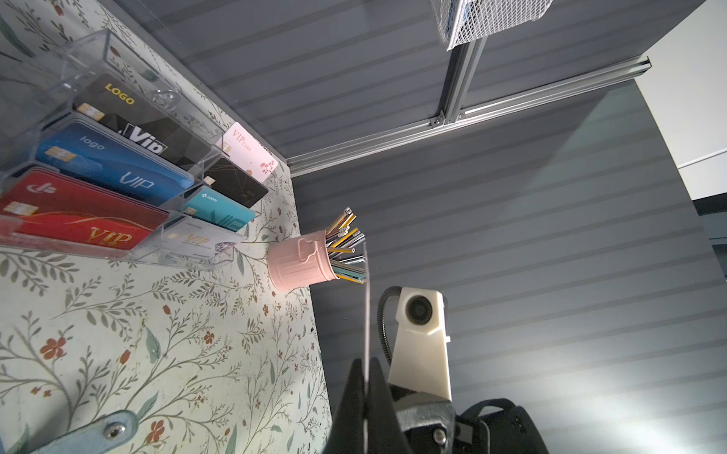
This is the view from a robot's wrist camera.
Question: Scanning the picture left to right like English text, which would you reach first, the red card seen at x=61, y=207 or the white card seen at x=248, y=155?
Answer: the red card

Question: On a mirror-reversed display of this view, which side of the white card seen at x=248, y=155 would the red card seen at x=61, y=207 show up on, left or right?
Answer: right

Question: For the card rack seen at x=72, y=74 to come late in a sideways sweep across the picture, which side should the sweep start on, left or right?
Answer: right

